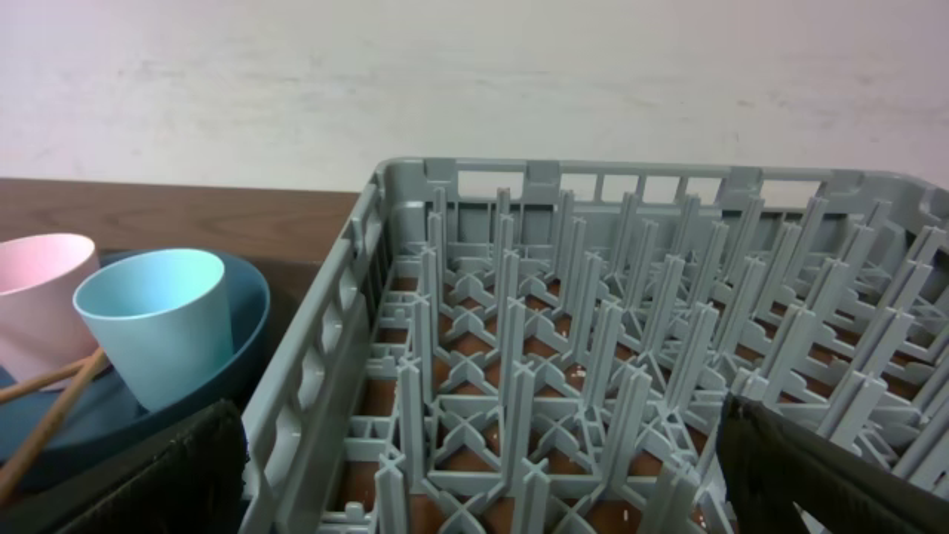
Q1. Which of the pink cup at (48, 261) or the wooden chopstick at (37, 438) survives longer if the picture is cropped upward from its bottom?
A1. the pink cup

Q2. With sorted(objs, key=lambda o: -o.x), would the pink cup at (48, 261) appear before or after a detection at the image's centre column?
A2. after

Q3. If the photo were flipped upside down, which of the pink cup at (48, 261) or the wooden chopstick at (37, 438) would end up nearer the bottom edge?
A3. the pink cup

